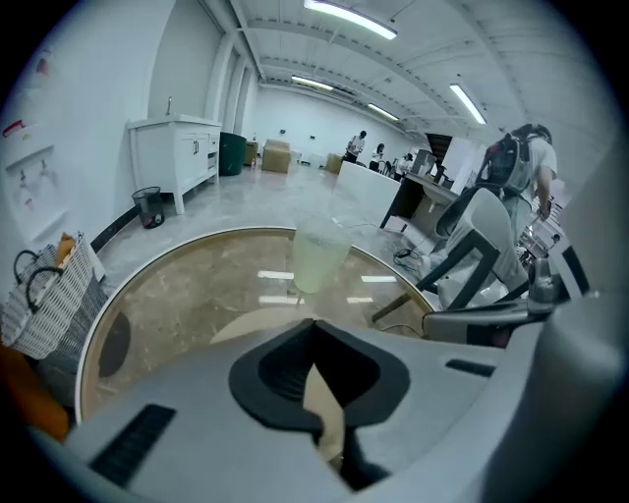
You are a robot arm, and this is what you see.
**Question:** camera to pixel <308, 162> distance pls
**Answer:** Looks like 4.94m.

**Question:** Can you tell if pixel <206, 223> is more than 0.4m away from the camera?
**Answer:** yes

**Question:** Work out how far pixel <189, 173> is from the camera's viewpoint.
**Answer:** Pixel <189, 173> sits about 1.00m away.

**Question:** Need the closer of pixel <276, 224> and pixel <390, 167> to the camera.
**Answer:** It looks like pixel <276, 224> is nearer.

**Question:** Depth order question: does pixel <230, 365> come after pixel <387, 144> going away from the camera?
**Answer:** no

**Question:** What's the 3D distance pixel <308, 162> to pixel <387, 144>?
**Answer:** Best guess: 3.22m.

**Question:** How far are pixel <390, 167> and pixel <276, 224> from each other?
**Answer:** 4.92m

